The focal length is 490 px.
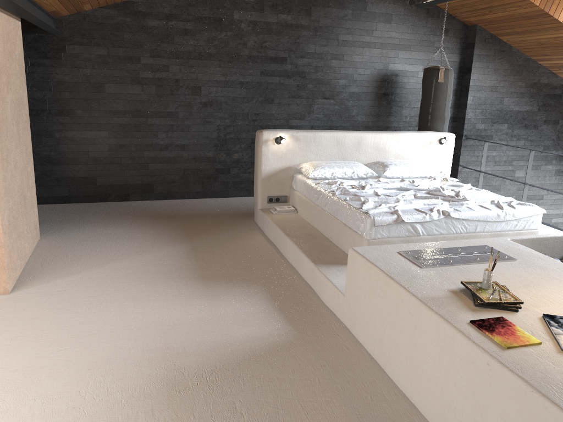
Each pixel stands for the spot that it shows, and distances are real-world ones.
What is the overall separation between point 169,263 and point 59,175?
2742 millimetres

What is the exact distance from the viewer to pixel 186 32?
250 inches

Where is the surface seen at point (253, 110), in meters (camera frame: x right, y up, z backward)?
(-0.39, 1.41, -6.90)

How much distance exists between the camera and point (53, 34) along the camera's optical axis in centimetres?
589

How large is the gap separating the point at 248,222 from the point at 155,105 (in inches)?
81.3

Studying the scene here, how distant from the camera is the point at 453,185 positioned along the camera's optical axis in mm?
5311

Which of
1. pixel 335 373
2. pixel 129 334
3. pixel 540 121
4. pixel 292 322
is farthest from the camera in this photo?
pixel 540 121

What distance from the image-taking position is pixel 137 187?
6.65m

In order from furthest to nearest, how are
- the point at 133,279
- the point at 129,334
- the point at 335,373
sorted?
the point at 133,279 > the point at 129,334 > the point at 335,373

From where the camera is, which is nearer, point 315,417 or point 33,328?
point 315,417

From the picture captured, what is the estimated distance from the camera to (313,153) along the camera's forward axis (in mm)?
5777

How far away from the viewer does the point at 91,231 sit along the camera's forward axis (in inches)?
210

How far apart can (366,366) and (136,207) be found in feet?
14.0

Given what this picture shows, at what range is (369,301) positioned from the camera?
310 centimetres

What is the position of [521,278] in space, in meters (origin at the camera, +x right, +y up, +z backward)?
(1.43, -0.41, -2.92)

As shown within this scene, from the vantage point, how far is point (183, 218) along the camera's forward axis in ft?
19.6

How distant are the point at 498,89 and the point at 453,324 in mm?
6646

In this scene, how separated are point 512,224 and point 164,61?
4600 millimetres

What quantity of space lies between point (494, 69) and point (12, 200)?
7.05 m

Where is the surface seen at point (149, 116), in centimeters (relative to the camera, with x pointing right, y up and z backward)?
(-175, 125, -647)

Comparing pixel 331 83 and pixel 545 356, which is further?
pixel 331 83

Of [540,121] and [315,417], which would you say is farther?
[540,121]

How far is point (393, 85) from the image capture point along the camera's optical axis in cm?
749
